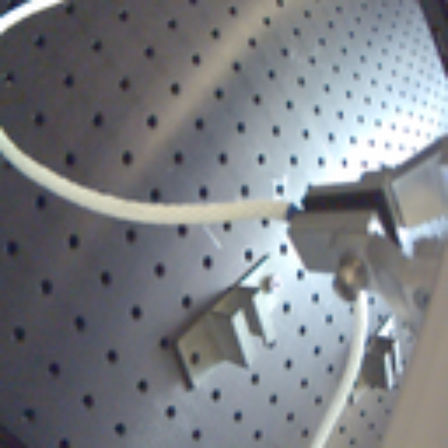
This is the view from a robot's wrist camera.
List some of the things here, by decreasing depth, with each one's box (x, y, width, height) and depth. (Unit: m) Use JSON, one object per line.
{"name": "gray metal bracket", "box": [357, 318, 45, 74], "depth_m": 0.320}
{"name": "gray metal bracket", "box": [175, 256, 105, 132], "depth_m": 0.222}

